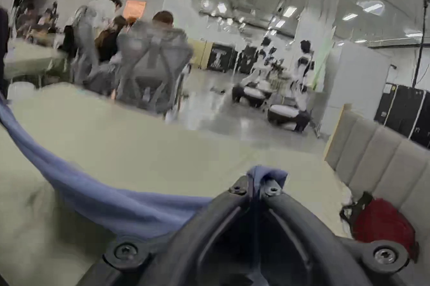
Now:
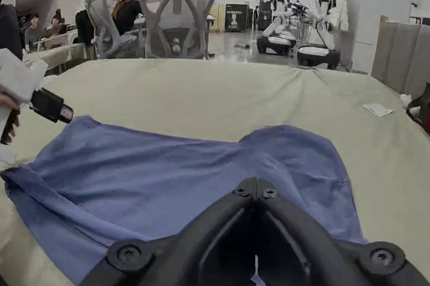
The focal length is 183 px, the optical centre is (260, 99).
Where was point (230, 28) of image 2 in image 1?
[212, 66]
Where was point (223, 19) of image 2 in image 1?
[207, 57]
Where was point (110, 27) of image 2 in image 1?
[91, 54]
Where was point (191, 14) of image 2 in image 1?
[164, 70]
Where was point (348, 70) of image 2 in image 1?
[314, 134]
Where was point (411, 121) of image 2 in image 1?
[342, 223]
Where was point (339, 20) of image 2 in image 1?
[315, 82]
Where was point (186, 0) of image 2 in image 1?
[161, 56]
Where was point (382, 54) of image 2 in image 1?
[338, 141]
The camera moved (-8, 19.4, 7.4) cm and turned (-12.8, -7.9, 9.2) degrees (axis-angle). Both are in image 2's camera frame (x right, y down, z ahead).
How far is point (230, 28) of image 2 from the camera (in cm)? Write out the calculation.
Same point in image 1: (212, 66)
Lens distortion: too large to triangulate
Depth ≈ 661.9 cm
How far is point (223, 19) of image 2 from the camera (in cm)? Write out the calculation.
Same point in image 1: (207, 57)
Lens distortion: too large to triangulate
Depth ≈ 650.3 cm
